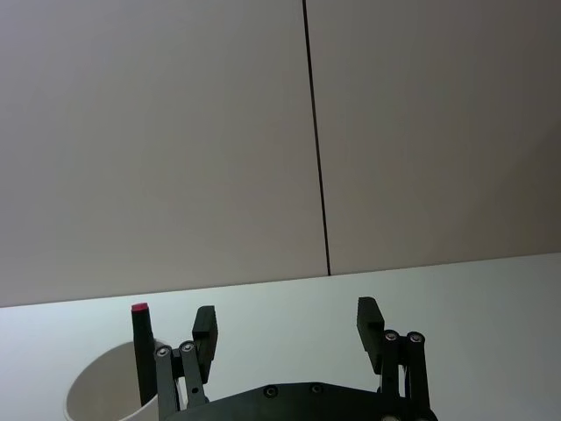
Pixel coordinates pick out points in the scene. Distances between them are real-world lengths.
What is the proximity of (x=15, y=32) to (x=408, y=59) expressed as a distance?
1.644 ft

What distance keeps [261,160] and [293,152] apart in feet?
0.154

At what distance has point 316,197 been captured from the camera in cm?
51.9

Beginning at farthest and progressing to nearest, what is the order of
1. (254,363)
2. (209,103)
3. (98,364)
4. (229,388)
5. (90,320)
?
(90,320)
(209,103)
(254,363)
(229,388)
(98,364)

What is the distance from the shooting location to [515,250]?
539 millimetres

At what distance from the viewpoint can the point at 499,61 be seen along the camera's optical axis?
42.8 cm

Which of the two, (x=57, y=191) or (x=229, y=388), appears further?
(x=57, y=191)

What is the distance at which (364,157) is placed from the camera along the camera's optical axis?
19.28 inches

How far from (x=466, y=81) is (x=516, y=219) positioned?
22.8 cm

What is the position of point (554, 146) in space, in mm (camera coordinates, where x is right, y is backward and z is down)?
(377, -467, -89)

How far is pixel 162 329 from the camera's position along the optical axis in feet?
1.672

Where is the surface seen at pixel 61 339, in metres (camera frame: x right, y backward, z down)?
(-0.329, -0.519, 0.196)

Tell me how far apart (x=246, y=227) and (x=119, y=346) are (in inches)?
10.43

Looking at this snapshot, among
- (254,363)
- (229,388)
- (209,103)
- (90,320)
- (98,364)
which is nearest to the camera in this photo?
(98,364)

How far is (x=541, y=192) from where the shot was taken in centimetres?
49.6

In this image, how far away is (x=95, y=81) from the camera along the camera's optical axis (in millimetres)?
459

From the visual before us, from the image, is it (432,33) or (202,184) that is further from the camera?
(202,184)

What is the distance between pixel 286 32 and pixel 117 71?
0.227 m

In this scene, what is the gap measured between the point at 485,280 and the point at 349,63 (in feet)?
1.212

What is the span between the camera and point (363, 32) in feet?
1.388

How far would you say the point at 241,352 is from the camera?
0.451 metres

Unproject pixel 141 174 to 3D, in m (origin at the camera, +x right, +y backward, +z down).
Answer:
(-0.205, -0.514, -0.054)

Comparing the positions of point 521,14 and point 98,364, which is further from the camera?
point 521,14
